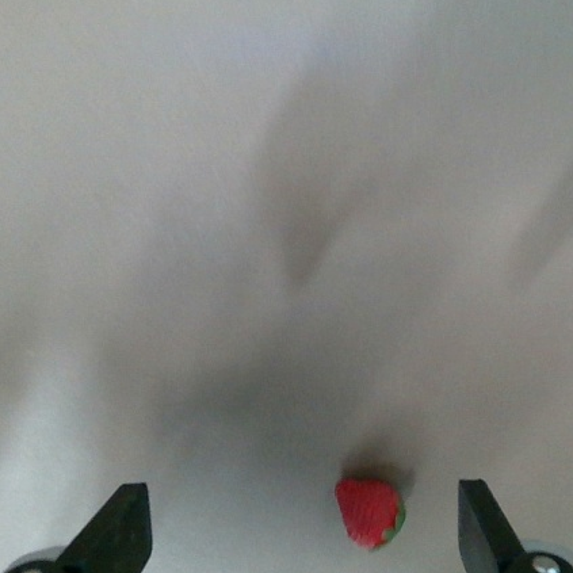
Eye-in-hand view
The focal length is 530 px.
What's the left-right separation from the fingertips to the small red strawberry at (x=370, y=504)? right 0.027 metres
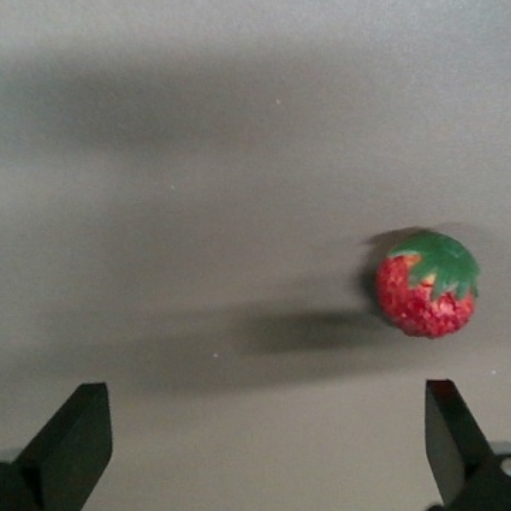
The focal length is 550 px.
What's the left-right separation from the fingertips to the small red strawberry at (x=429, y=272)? right 0.047 metres
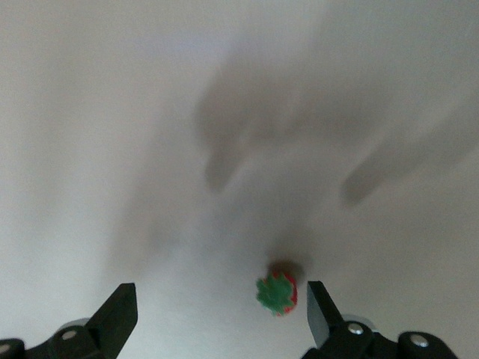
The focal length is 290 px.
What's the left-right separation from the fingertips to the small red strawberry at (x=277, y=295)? right 0.038 metres
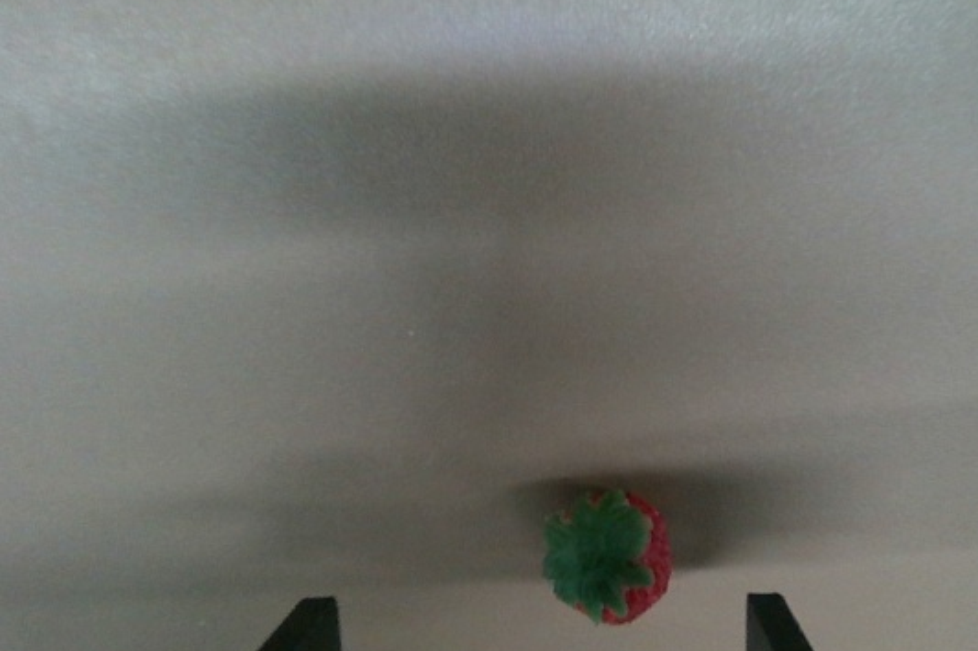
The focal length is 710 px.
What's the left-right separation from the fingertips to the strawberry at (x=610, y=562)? right 0.015 metres
